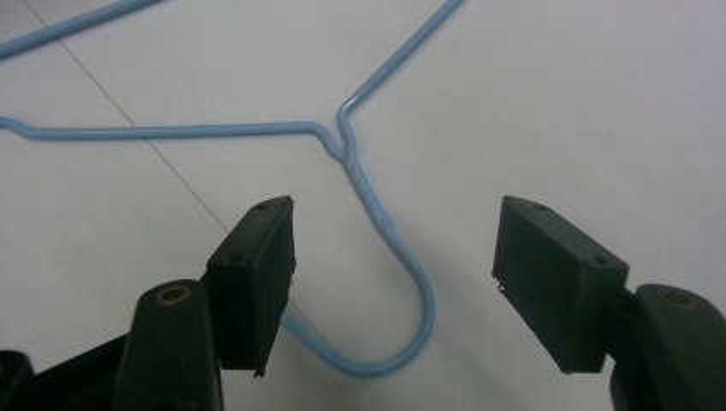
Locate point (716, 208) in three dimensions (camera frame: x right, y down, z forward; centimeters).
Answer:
(14.1, 0.1, 14.7)

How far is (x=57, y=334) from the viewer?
14.0 cm

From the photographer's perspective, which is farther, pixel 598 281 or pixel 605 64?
pixel 605 64

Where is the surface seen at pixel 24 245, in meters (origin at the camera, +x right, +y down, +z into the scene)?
(-0.136, 0.017, 0.149)

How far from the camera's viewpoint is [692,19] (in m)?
0.172

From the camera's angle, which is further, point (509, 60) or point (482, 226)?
point (509, 60)

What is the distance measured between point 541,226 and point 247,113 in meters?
0.130

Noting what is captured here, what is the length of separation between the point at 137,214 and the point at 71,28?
104 millimetres

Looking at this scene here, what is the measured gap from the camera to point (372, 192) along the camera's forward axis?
150 millimetres

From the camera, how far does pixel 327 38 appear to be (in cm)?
17.3

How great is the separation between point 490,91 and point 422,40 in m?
0.039

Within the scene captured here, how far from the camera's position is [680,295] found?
0.065 metres

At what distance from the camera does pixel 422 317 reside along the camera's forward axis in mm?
138

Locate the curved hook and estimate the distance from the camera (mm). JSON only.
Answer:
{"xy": [425, 331], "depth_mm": 135}

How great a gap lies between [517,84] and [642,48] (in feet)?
0.202

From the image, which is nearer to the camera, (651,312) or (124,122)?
(651,312)

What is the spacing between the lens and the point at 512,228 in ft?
0.303

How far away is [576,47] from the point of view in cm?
16.9
